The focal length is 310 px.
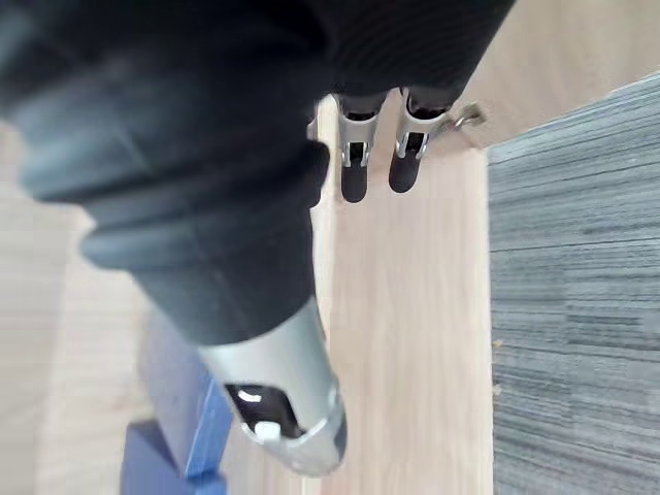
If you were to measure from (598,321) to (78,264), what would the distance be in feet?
2.499

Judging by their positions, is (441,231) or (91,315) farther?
(441,231)

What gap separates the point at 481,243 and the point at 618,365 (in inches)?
10.42

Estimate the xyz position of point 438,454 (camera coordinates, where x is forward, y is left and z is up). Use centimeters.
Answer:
(54.8, -20.7, -34.3)

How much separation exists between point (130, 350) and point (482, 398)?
575mm

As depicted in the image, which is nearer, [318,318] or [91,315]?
[318,318]

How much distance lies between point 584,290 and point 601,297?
2.4 cm

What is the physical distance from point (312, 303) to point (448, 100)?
0.095 meters

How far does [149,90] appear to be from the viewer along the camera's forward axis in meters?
0.038

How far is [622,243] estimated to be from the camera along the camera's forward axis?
47.1cm

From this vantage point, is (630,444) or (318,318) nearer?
(318,318)

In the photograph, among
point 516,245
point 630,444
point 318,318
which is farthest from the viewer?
point 516,245

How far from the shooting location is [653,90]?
1.522ft

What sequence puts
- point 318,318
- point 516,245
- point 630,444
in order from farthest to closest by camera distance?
point 516,245 → point 630,444 → point 318,318

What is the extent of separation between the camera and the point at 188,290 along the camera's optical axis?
5.2 centimetres

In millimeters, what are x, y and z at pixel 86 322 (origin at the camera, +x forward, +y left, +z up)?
(430, 323, -87)

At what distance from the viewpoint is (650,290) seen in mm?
441

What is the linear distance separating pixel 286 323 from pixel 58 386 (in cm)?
51.2

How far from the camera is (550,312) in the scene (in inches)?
20.60

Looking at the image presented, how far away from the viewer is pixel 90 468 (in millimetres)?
441

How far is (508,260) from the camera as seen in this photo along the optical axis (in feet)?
1.900

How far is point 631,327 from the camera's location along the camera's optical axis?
449 mm

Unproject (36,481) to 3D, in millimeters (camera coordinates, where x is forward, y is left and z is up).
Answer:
(399, 373, -292)
